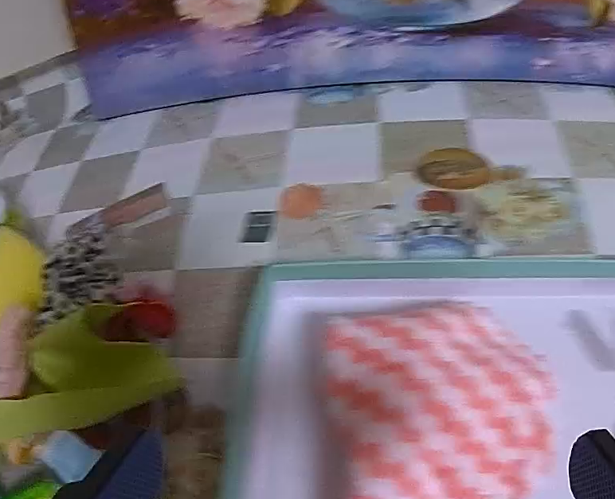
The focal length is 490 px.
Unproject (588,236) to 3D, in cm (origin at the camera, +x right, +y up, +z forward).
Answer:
(17.2, 1.0, 26.6)

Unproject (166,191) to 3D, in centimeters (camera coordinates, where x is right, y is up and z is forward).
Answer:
(-10.7, 4.5, 35.9)

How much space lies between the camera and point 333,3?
13.77 inches

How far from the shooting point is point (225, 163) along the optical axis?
36.2 centimetres

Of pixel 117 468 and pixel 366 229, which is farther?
pixel 366 229

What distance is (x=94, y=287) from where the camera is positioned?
0.772 ft

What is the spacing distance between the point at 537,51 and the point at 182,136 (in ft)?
0.985

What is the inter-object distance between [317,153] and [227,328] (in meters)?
0.144

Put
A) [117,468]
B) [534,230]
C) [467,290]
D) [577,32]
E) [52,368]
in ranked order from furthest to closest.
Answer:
[577,32] → [534,230] → [467,290] → [52,368] → [117,468]

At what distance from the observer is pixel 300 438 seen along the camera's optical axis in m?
0.230

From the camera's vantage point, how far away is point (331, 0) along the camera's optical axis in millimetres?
349

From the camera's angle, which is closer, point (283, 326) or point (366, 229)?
point (283, 326)

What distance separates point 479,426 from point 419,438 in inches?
1.21

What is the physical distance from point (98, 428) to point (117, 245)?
149mm

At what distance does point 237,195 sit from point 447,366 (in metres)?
0.197

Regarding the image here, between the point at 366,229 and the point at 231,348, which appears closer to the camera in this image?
the point at 231,348

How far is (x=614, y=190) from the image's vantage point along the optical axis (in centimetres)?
28.1

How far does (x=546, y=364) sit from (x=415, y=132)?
195mm

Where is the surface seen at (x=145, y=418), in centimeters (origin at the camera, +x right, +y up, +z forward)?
(-8.8, -8.8, 24.0)

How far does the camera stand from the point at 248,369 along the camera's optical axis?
233mm

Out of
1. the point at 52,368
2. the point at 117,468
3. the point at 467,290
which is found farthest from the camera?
the point at 467,290

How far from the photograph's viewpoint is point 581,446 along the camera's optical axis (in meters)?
0.088

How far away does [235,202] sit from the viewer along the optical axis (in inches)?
13.25
